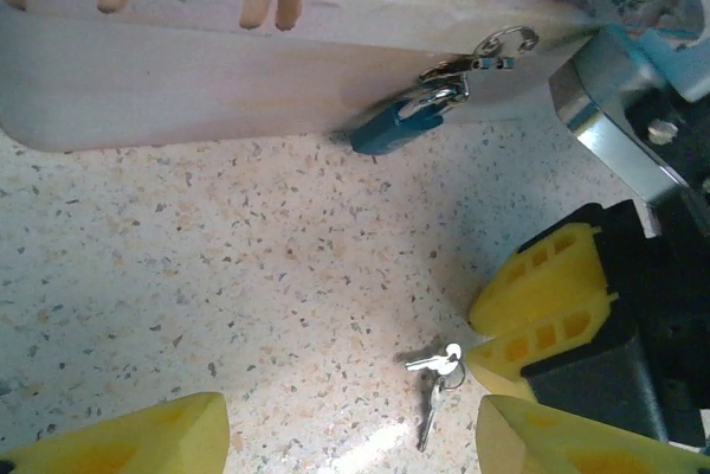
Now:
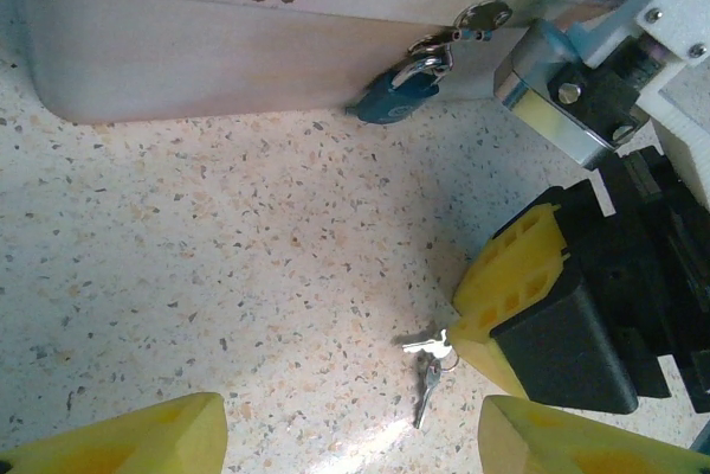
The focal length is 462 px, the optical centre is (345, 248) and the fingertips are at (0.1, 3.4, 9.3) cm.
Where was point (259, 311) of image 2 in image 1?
[251, 331]
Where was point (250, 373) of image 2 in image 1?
[241, 400]
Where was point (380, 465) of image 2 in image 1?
out of view
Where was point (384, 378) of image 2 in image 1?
[386, 399]
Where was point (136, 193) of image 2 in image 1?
[113, 204]
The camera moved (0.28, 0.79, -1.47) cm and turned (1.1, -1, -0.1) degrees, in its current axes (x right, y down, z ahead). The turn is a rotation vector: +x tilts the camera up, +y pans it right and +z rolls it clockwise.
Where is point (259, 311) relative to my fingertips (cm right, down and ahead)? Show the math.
In image 1: (251, 331)
Lens distortion: small
With the camera's turn undone = (251, 331) rotated by (-1.1, 1, 0.1) degrees = (259, 340)
Parallax in y = 340 − 311 = 29 px
Pixels from centre = 340 − 248 = 92 px
Depth = (focal length × move down − pixels from centre × move ahead) / parallax = (462 × 0.79 − 92 × (-1.47)) / 29 = (364.98 − (-135.24)) / 29 = 500.22 / 29 = 17.2 cm
Right of the camera = (x − centre x) × depth / focal length = (259 − 345) × 17.2 / 462 = -3.2 cm
Down from the camera = (y − centre y) × depth / focal length = (311 − 248) × 17.2 / 462 = 2.3 cm
From the fingertips = (right, down, depth) − fingertips = (-3.2, 2.3, 17.2) − (0.1, 3.4, 9.3) = (-3.3, -1.1, 7.9) cm
Between the fingers? no
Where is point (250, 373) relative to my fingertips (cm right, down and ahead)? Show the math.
In image 1: (241, 400)
Lens distortion: small
With the camera's turn undone = (241, 400) rotated by (-1.1, 1, 0.1) degrees = (249, 409)
Parallax in y = 409 − 373 = 36 px
Pixels from centre = 409 − 248 = 161 px
Depth = (focal length × move down − pixels from centre × move ahead) / parallax = (462 × 0.79 − 161 × (-1.47)) / 36 = (364.98 − (-236.67)) / 36 = 601.65 / 36 = 16.7 cm
Right of the camera = (x − centre x) × depth / focal length = (250 − 345) × 16.7 / 462 = -3.4 cm
Down from the camera = (y − centre y) × depth / focal length = (373 − 248) × 16.7 / 462 = 4.5 cm
From the fingertips = (right, down, depth) − fingertips = (-3.4, 4.5, 16.7) − (0.1, 3.4, 9.3) = (-3.5, 1.1, 7.4) cm
Between the fingers? no
